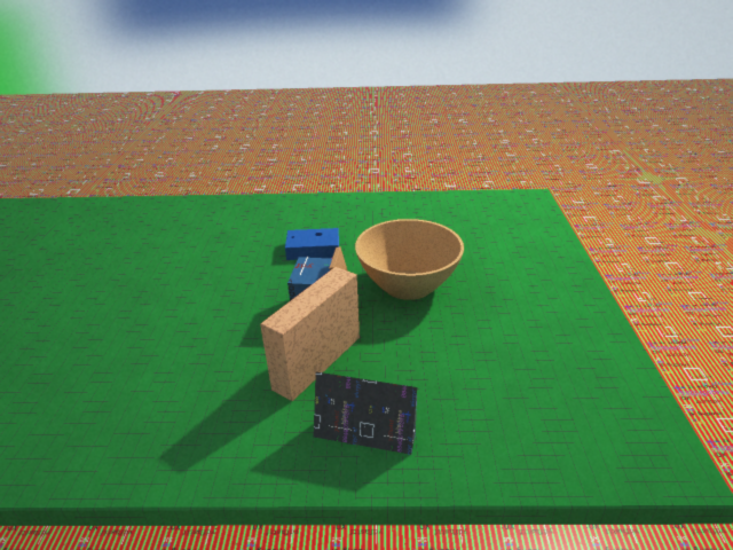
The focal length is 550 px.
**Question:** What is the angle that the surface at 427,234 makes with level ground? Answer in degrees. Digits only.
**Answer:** 68

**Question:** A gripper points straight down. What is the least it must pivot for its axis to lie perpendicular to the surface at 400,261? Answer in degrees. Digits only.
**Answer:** 52

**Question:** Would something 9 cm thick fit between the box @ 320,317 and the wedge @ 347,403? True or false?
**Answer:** False

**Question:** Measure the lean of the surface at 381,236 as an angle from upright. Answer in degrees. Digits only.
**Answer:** 22

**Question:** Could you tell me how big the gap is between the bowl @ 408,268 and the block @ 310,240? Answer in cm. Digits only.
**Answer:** 7

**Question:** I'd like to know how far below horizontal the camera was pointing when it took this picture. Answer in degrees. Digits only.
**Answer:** 34

